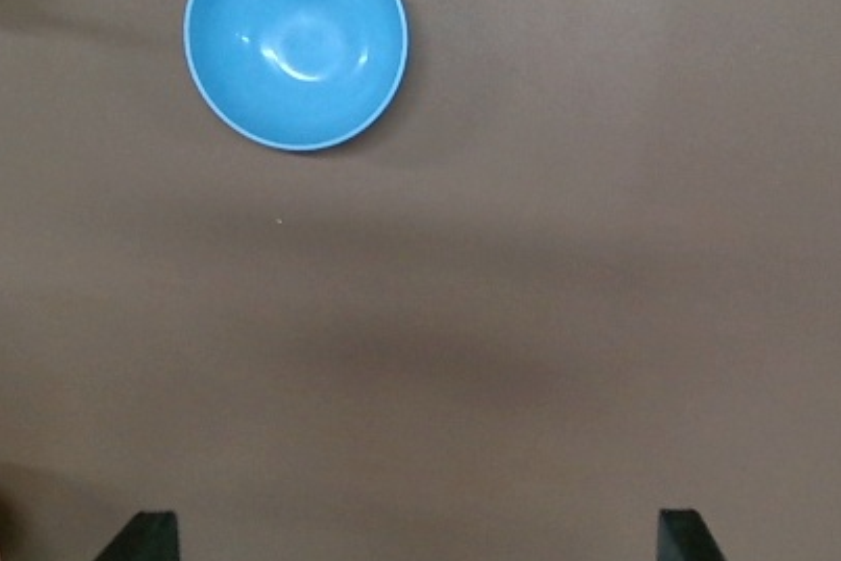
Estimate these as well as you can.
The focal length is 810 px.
> Lateral offset, tool tip to the blue bowl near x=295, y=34?
4.1 inches left
> Please estimate how far the blue bowl lies ahead of the gripper tips along its pointing axis.
about 14.8 inches
> In the robot's wrist image, does the tool tip move up or down to aim at the blue bowl?
up
